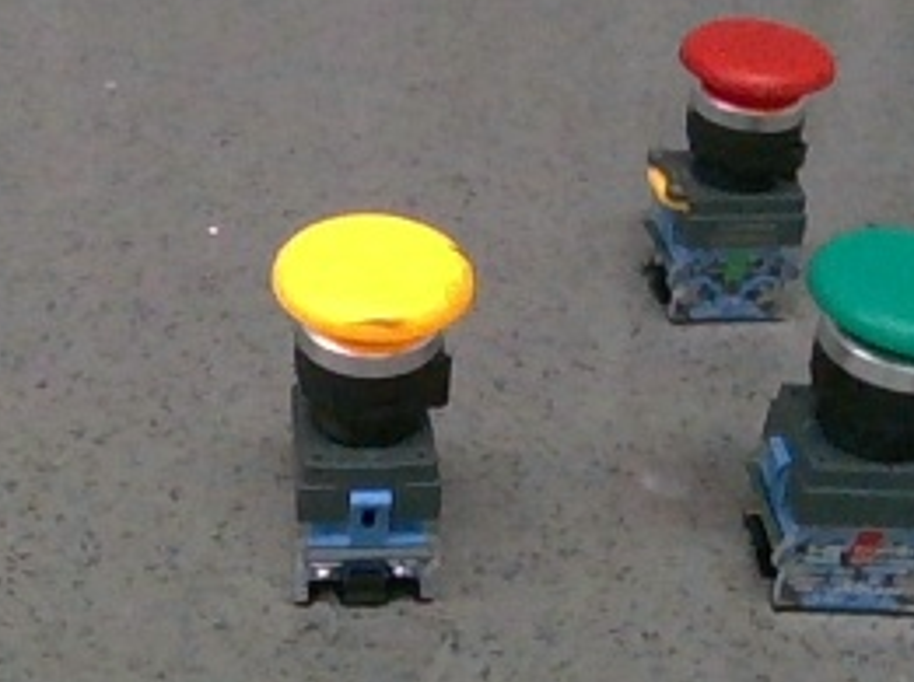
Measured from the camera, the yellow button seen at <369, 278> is 26 centimeters away.
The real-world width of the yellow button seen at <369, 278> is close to 4 centimeters.
